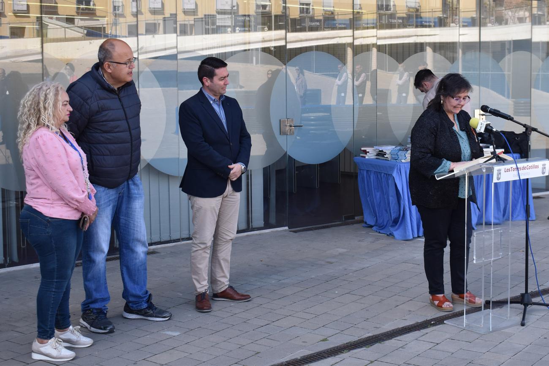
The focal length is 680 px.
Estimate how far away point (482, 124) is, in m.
4.754
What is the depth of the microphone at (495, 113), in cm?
485.5
